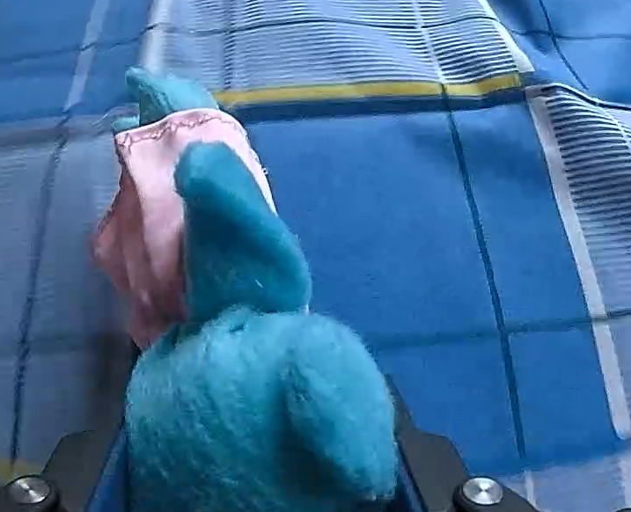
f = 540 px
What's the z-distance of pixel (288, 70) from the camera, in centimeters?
23.4 centimeters

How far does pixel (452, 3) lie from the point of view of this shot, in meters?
0.258 meters

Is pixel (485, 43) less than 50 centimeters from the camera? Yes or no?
Yes

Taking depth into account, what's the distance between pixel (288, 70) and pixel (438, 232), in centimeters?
10.1 centimeters

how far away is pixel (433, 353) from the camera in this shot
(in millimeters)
179 millimeters

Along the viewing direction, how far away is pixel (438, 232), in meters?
0.200 meters

